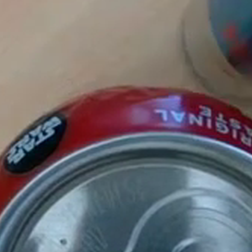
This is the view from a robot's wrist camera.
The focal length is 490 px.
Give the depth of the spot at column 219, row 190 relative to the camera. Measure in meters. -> about 0.074 m
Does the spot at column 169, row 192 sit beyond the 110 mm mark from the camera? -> no
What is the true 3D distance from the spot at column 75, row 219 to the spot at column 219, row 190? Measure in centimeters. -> about 2.2 cm
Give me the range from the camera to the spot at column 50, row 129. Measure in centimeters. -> about 7.9 cm
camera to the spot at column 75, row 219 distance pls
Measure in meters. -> about 0.073 m
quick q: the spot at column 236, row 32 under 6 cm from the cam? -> no
